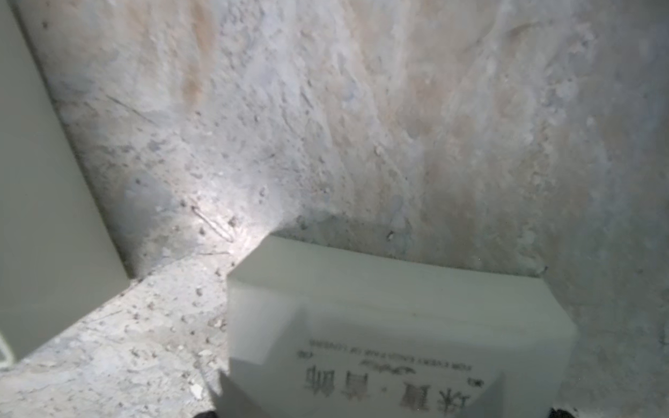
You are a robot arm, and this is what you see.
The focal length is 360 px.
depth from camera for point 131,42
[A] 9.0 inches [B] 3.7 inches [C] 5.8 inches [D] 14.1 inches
B
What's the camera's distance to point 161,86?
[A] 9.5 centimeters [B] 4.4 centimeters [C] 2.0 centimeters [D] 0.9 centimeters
A
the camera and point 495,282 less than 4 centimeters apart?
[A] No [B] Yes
A
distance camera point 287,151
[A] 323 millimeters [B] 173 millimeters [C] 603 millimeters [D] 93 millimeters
D
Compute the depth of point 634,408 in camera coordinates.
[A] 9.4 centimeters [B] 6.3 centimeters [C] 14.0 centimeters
A
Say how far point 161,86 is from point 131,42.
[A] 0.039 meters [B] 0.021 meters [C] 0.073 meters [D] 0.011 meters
D
